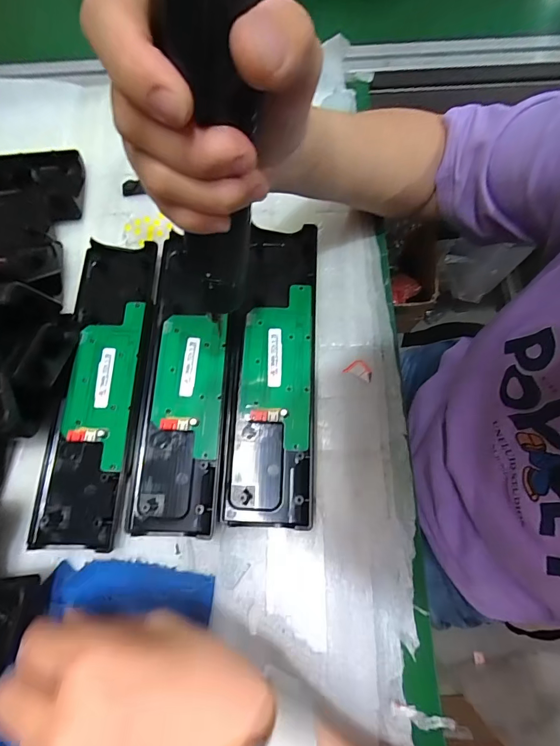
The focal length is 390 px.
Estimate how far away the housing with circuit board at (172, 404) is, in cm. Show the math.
Edges: (179, 237), (142, 536)
Physical size ≈ 24.0 cm
Size in pixels = sqrt((179 - 142)^2 + (536 - 237)^2) = 301 px
Depth = focal length * physical size / size in pixels = 390 * 24.0 / 301 = 31.1 cm
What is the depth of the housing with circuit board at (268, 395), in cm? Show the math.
Edges: (280, 233), (266, 526)
Physical size ≈ 23.6 cm
Size in pixels = sqrt((280 - 266)^2 + (526 - 233)^2) = 293 px
Depth = focal length * physical size / size in pixels = 390 * 23.6 / 293 = 31.4 cm
